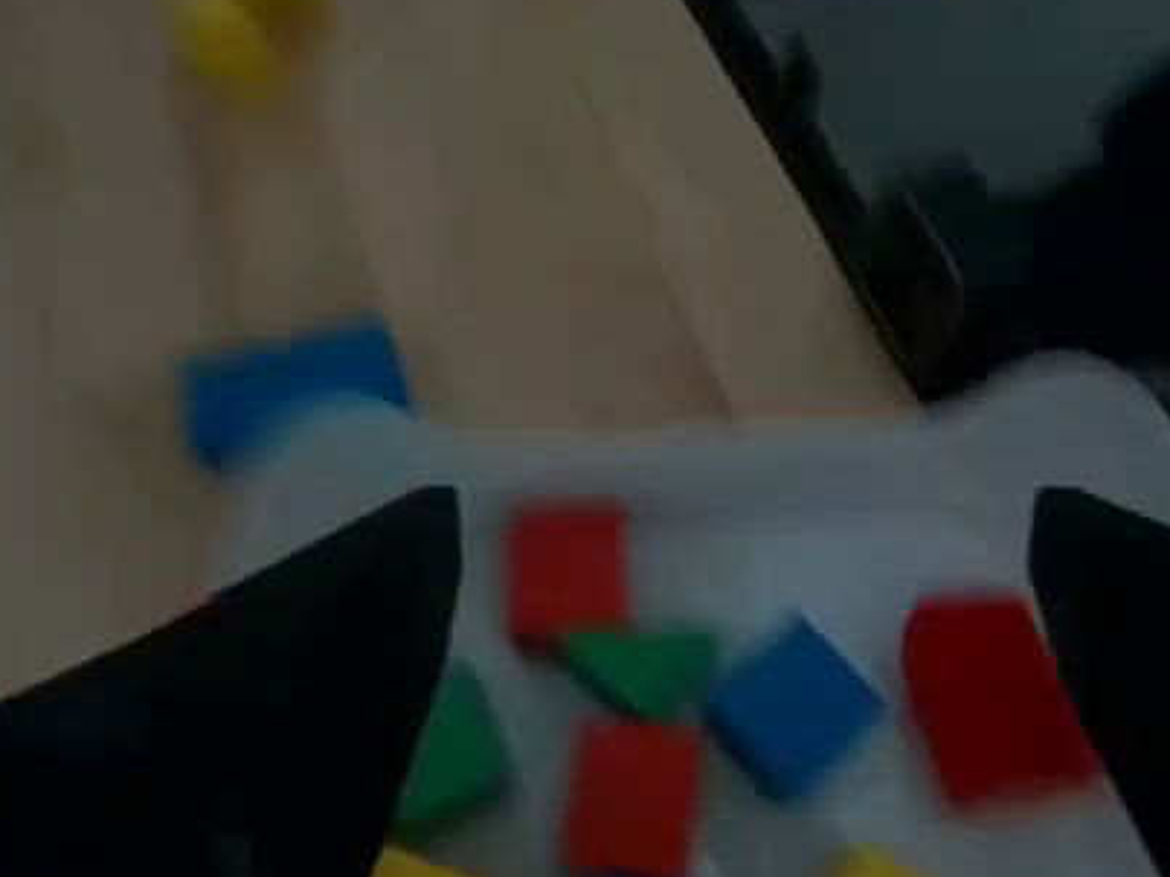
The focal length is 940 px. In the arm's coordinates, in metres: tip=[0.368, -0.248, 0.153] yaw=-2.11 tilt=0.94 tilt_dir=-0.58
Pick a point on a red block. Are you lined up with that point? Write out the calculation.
Red block: at (640, 759)
Going straight down, the gripper lands at: (683, 753)
Offset right in the image ≈ -0.009 m
Offset up in the image ≈ -0.002 m
Image right, in the arm's axes = (cos(yaw), sin(yaw)) = (cos(-2.11), sin(-2.11)) = (-0.513, -0.858)
Image up, in the arm's axes = (-sin(yaw), cos(yaw)) = (0.858, -0.513)
Move = offset right × image right + offset up × image up = -0.009 × (-0.513, -0.858) + (-0.002) × (0.858, -0.513) = (0.003, 0.009) m
New position = tip + move = (0.368, -0.248) + (0.003, 0.009) = (0.371, -0.239) m
Length of the move = √(0.003² + 0.009²) = 0.009 m
Lined up (within 0.02 m)? 0.009 < 0.02, so yes
